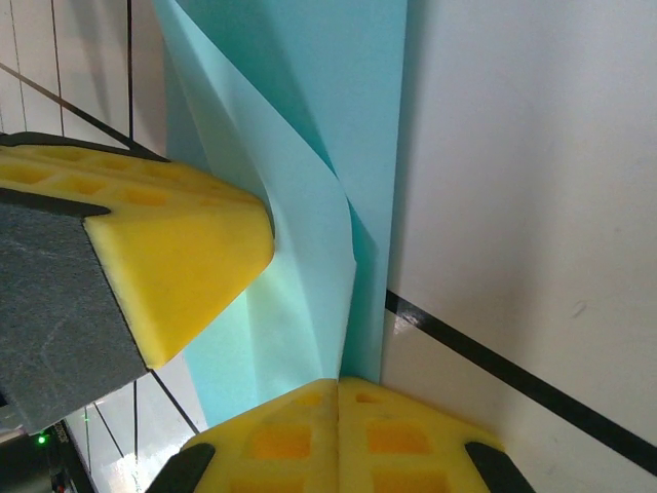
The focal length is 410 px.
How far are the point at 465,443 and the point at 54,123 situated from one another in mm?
274

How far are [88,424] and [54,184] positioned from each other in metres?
0.306

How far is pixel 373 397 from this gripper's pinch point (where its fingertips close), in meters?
0.016

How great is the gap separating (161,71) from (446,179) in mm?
110

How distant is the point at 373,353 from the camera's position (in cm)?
8.7

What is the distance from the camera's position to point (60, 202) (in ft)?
0.240

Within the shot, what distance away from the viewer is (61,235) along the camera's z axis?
71 mm

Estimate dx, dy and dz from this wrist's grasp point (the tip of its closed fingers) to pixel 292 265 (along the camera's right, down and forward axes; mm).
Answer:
(-11, -31, 5)

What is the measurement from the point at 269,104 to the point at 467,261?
0.057 m

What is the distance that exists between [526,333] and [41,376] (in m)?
0.093

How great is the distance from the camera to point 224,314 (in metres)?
0.127

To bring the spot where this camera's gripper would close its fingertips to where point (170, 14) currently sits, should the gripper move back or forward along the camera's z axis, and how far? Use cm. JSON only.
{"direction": "forward", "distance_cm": 1.7}

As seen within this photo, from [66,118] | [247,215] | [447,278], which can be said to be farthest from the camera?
[66,118]

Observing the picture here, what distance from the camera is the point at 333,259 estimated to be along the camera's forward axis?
0.088 metres

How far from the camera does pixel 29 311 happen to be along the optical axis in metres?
0.076

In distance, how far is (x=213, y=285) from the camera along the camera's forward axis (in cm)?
8.9

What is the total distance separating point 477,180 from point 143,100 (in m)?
0.131

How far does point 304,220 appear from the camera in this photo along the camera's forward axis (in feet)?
0.301

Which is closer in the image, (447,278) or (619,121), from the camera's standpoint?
(619,121)

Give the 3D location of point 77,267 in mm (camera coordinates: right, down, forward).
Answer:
(-46, 3, 73)

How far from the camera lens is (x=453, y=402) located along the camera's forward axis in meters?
0.075

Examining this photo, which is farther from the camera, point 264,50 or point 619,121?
point 264,50

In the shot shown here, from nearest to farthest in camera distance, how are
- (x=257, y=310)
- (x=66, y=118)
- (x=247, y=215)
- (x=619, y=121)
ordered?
(x=619, y=121), (x=247, y=215), (x=257, y=310), (x=66, y=118)

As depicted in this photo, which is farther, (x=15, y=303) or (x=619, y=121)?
(x=15, y=303)

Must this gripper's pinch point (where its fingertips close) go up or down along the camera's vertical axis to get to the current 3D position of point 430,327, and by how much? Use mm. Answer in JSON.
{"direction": "up", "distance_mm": 20}

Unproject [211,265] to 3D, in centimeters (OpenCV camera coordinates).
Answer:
(-2.5, 0.3, 8.7)

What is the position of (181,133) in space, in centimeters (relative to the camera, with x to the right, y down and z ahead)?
(-4.8, -3.8, 13.1)
